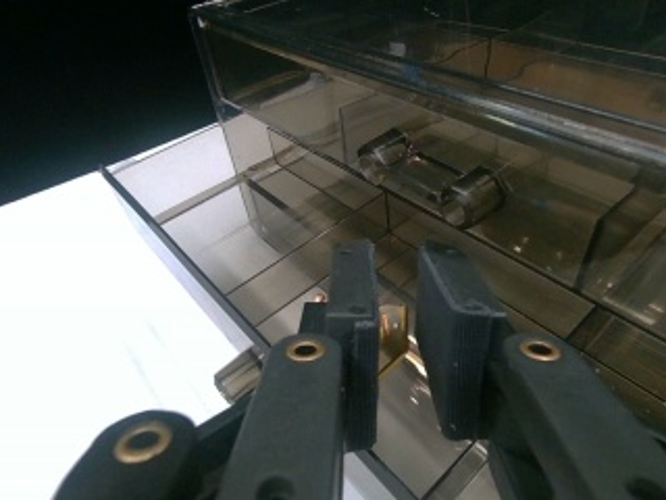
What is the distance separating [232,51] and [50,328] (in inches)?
5.61

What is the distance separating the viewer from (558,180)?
0.258ft

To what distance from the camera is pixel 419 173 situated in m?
0.103

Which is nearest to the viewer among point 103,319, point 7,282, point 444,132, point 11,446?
point 444,132

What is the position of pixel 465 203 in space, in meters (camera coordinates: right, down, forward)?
(0.027, -0.009, 0.091)

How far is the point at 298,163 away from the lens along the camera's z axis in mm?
160

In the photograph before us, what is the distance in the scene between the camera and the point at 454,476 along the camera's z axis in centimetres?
13.2

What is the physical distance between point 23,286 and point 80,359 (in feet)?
0.213

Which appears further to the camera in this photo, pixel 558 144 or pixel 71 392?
pixel 71 392

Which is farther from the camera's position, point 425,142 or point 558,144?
point 425,142

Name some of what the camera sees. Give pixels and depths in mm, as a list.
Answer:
- metal handle (429, 176): 101 mm

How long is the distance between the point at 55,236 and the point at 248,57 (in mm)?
171

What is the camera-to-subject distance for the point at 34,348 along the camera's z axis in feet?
0.624

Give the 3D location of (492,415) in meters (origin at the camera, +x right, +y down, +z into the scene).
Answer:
(0.024, 0.025, 0.068)

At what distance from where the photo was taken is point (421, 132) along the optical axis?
104 mm

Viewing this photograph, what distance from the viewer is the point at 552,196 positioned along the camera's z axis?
0.268 ft

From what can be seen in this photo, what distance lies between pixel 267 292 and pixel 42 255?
12.9cm

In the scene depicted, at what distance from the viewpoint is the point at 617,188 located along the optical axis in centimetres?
7.1
